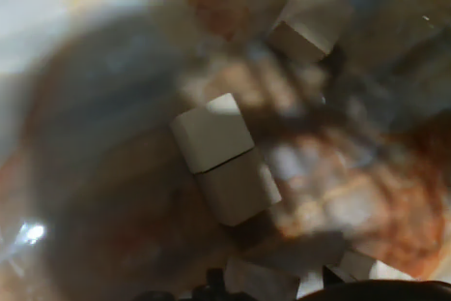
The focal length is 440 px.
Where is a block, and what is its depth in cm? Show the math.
Pixel: (210, 129)
Endpoints: (179, 149), (243, 120)
Size in pixels = sqrt((243 - 179)**2 + (149 - 120)**2) = 70 px
True size ~ 3.6 cm
Depth = focal length * true size / size in pixels = 440 * 3.6 / 70 = 22.6 cm
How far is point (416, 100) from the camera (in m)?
0.273
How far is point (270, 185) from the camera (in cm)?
21.9
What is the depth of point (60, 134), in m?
0.225
